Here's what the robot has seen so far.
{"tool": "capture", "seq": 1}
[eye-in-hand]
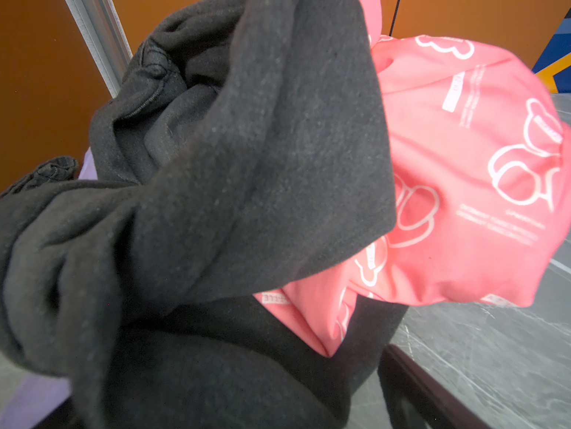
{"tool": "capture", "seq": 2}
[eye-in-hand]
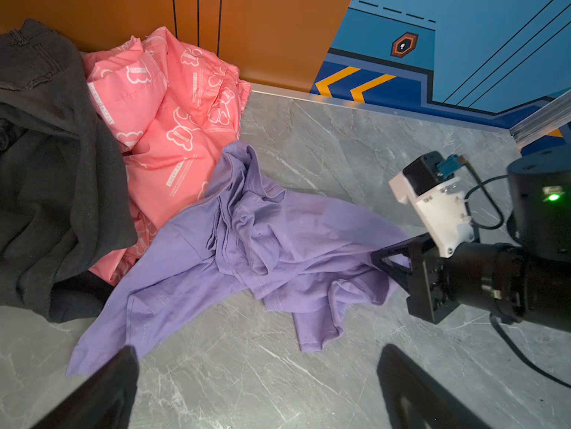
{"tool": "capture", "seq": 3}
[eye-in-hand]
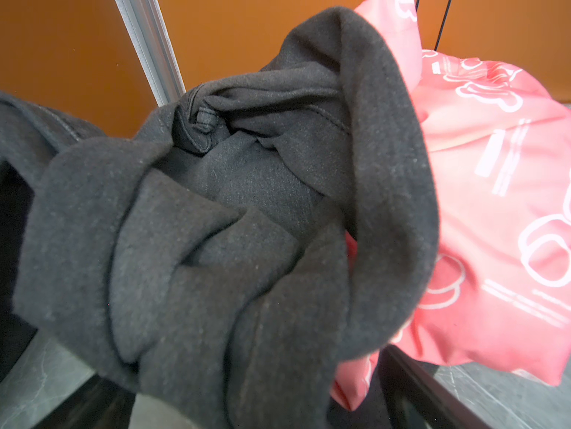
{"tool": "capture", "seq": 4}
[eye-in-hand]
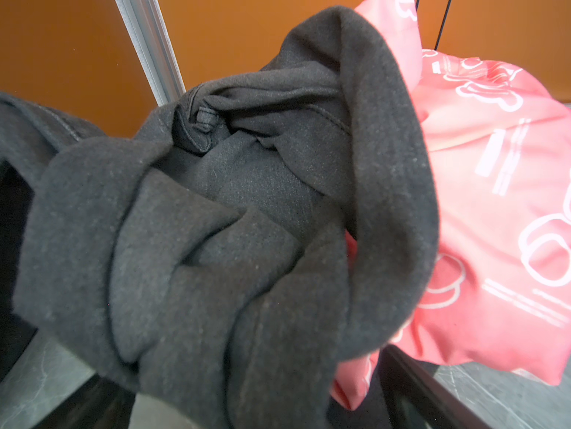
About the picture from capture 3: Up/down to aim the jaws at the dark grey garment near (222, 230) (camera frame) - Up
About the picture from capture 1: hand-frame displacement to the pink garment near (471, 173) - 90 mm to the right, then 56 mm up, then 40 mm forward
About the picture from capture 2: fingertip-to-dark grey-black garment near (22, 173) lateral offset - 258 mm to the left
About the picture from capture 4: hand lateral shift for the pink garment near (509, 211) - 122 mm to the right
